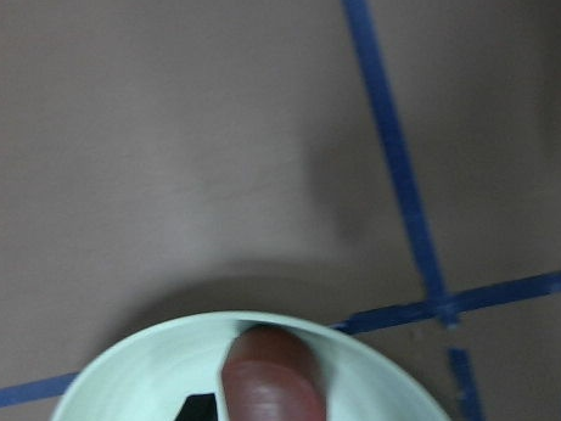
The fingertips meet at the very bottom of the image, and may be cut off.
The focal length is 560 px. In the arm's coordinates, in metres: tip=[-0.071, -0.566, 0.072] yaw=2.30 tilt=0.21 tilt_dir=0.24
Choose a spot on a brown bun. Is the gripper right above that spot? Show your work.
Brown bun: pixel (273, 403)
Where the gripper would land: (391, 286)
Gap right in the picture ≈ -0.043 m
Gap up in the picture ≈ -0.034 m
Picture right, in the arm's axes = (cos(yaw), sin(yaw)) = (cos(2.30), sin(2.30)) = (-0.666, 0.746)
Picture up, in the arm's axes = (-sin(yaw), cos(yaw)) = (-0.746, -0.666)
Move = gap right · picture right + gap up · picture up = -0.043 · (-0.666, 0.746) + (-0.034) · (-0.746, -0.666) = (0.054, -0.009) m
Target = tip + move = (-0.071, -0.566) + (0.054, -0.009) = (-0.017, -0.575) m
Length of the move = √(0.054² + (-0.009)²) = 0.055 m
Lined up (within 0.02 m)? 0.055 ≥ 0.02, so no
